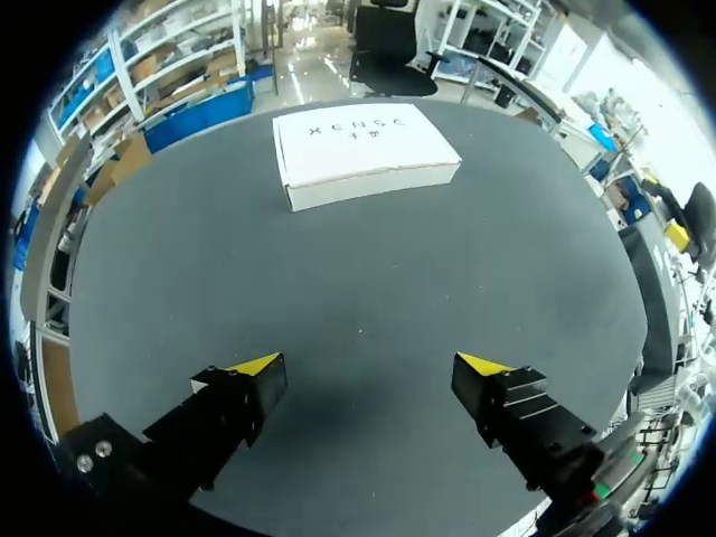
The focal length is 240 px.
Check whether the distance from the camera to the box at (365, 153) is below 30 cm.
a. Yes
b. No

a

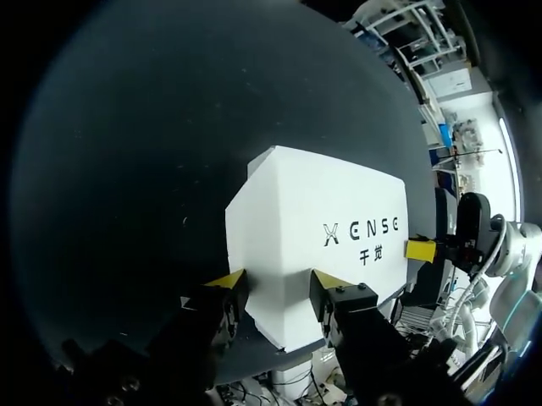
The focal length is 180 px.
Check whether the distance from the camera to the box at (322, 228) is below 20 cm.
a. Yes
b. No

a

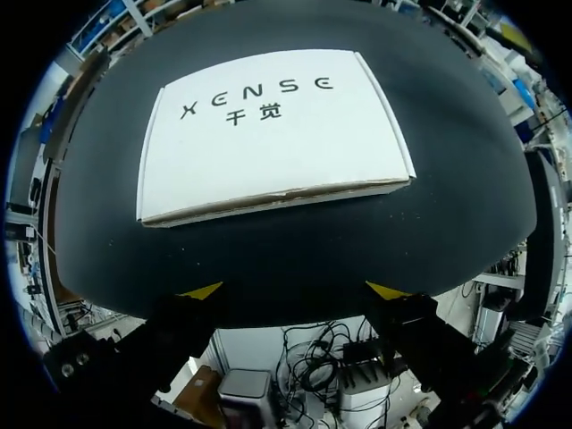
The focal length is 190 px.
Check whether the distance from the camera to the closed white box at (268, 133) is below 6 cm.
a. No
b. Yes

a

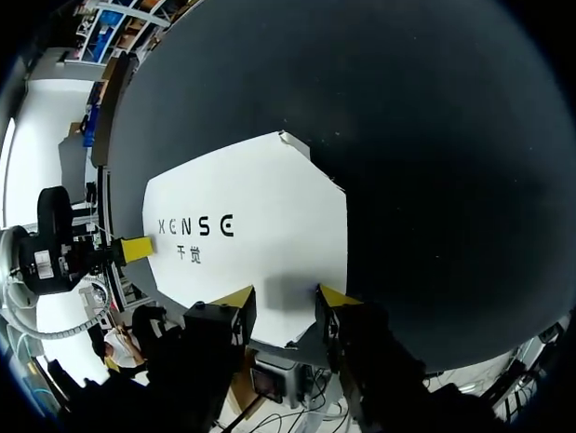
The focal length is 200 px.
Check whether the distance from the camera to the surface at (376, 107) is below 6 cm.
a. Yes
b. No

b

